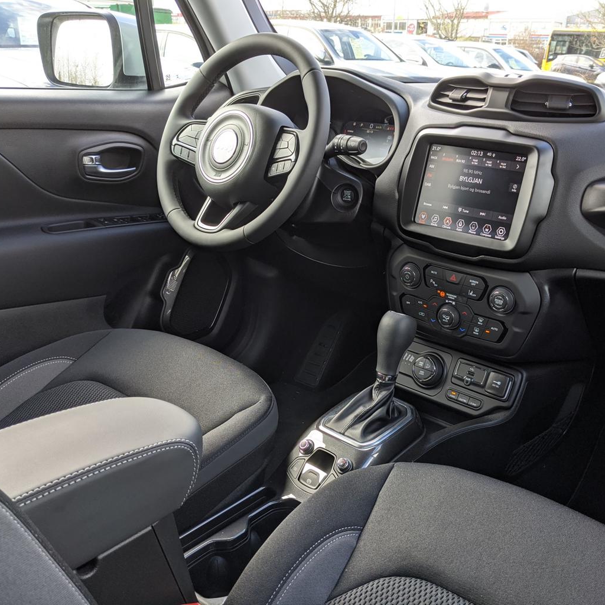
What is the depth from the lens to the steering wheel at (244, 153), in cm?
107.3
